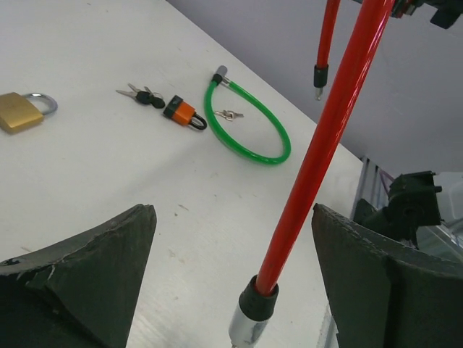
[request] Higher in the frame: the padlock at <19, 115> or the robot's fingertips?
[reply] the padlock at <19, 115>
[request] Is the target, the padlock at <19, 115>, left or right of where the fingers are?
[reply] left
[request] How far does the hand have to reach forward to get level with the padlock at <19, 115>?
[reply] 17.0 cm
